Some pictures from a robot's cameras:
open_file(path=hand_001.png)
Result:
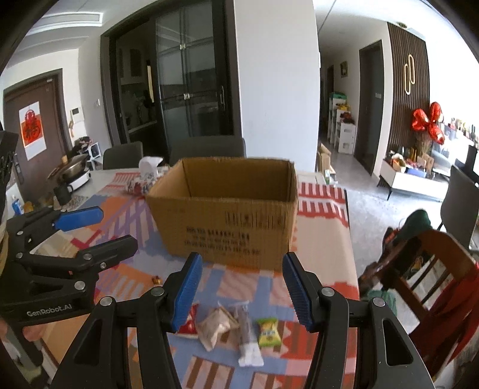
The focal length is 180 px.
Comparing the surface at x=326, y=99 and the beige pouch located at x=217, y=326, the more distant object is the surface at x=326, y=99.
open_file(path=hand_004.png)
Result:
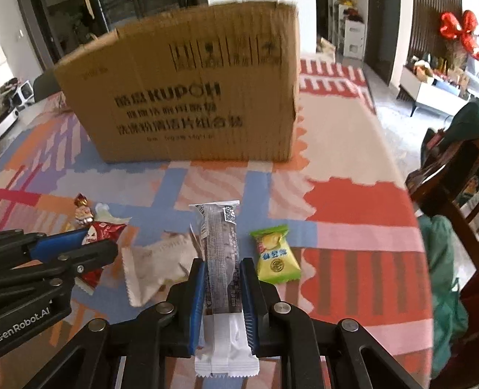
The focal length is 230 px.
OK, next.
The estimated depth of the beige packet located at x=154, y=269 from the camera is 5.6 inches.
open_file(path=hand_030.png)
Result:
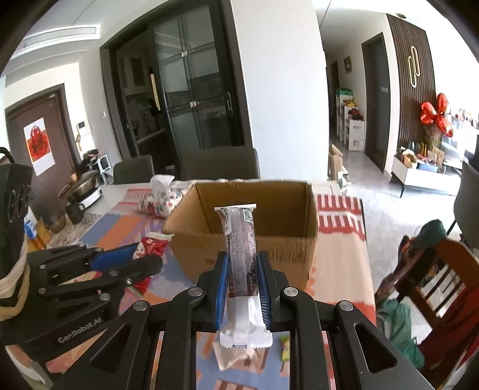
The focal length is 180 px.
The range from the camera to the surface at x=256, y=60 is 39.7 inches.
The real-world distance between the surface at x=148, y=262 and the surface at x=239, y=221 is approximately 2.9 inches.
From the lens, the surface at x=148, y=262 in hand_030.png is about 4.7 inches away.
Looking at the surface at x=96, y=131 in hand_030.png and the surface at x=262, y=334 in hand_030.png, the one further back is the surface at x=96, y=131 in hand_030.png.
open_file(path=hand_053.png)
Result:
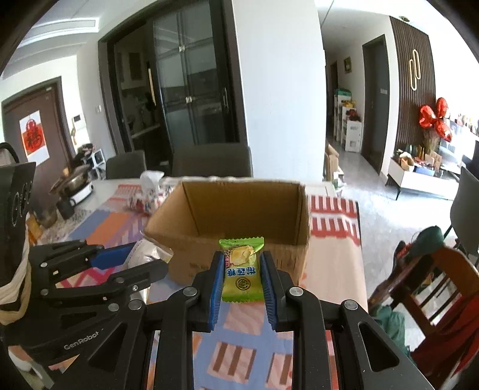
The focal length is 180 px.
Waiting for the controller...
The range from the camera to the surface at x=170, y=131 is 62.4 inches.
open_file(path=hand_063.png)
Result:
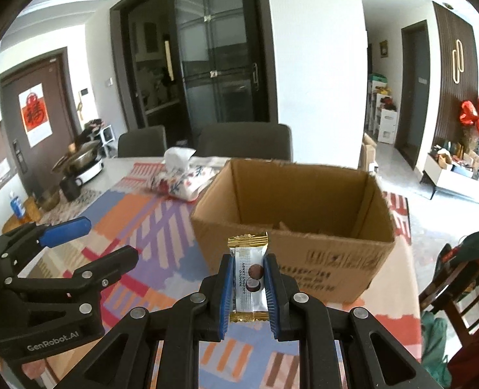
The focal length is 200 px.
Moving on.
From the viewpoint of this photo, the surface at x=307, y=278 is 8.7 inches away.
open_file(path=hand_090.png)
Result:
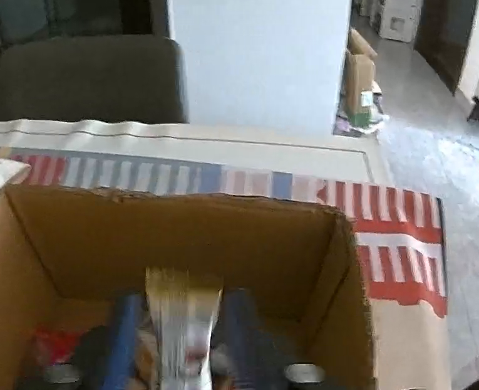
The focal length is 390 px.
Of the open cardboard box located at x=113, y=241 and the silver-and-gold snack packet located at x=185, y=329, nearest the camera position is the silver-and-gold snack packet.
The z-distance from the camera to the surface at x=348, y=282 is 8.4 inches.
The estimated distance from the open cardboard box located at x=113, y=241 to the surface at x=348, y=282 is 6.3 inches.
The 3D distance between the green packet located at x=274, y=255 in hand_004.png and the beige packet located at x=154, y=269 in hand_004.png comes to 3.3 inches.
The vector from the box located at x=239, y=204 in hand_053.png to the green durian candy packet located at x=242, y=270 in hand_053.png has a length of 9.7 inches.
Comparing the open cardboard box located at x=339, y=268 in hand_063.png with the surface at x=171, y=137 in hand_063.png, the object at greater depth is the surface at x=171, y=137 in hand_063.png.
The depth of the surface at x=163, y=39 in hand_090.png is 22.8 inches.
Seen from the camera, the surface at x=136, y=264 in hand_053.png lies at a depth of 5.1 inches.
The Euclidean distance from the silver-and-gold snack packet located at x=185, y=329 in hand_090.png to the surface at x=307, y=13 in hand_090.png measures 49.1 inches.
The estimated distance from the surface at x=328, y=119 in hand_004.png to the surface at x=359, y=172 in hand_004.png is 4.0 inches.
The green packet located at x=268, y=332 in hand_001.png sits 8.3 inches from the camera.
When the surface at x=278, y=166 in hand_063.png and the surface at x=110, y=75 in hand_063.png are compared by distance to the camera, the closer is the surface at x=278, y=166 in hand_063.png.
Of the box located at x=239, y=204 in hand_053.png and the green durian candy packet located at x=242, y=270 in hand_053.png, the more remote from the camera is the box.
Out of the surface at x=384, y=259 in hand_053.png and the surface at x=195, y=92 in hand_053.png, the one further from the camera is the surface at x=195, y=92 in hand_053.png.
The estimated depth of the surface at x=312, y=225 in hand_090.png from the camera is 9.4 inches.
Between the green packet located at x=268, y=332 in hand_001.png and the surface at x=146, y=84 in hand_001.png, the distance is 147.5 inches.
